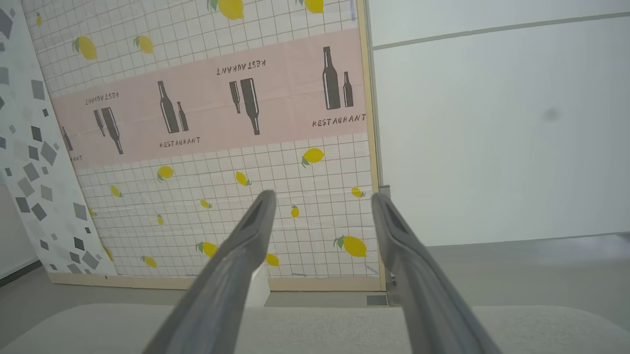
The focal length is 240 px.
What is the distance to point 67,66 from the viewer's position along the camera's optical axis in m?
0.889

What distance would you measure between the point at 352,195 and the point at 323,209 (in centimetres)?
11.9

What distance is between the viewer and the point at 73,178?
1.028 m

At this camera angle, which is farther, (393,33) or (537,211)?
(537,211)

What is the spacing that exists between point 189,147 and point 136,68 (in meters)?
0.336

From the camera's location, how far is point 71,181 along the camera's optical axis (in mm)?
1037

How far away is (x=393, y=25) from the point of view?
2.762 ft

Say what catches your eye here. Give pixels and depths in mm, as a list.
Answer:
- plain white wall (492, 122): 873 mm

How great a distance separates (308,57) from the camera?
0.757 meters

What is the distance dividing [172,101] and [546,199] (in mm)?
1464

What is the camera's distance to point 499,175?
3.011ft

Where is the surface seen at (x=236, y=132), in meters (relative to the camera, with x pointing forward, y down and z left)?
(0.854, -0.154, 0.275)

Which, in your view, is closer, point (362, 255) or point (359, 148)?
point (359, 148)

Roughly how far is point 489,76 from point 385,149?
43.6 centimetres

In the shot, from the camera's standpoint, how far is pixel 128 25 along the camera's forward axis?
81.5 cm

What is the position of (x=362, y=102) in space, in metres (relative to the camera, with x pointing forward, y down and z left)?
(0.764, -0.232, -0.152)

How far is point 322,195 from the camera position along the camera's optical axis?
2.836 ft
